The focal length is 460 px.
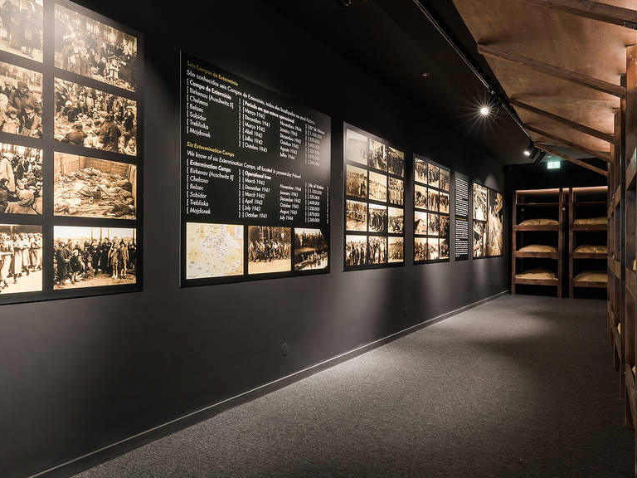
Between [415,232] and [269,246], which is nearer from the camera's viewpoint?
[269,246]

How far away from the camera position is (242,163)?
134 inches

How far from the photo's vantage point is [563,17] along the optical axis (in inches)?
103

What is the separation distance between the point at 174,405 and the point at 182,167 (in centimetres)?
154

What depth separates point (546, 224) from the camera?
10.8m

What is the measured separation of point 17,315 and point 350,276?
333cm

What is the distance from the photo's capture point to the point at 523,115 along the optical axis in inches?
223

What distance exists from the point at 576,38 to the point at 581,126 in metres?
1.53

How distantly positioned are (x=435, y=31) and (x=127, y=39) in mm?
2781

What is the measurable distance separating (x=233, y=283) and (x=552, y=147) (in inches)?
342

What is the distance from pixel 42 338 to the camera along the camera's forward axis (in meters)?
2.20

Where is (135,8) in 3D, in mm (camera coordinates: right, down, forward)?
(-1087, -1366, 2661)

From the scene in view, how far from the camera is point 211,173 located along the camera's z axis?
3163 mm

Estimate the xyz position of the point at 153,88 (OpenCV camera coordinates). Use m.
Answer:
(-1.01, -0.92, 2.76)

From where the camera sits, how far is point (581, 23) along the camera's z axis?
269cm

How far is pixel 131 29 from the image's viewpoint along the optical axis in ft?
8.59

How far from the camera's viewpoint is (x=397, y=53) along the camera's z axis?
4.73 metres

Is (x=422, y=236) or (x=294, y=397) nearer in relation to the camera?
(x=294, y=397)

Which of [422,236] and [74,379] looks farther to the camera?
[422,236]

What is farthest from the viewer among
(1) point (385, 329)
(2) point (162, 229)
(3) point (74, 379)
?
(1) point (385, 329)

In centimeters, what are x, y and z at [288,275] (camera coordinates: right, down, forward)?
(-26, 32, 393)

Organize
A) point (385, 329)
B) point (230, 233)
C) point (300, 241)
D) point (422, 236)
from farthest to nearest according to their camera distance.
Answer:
point (422, 236)
point (385, 329)
point (300, 241)
point (230, 233)

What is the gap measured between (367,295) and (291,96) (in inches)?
94.8
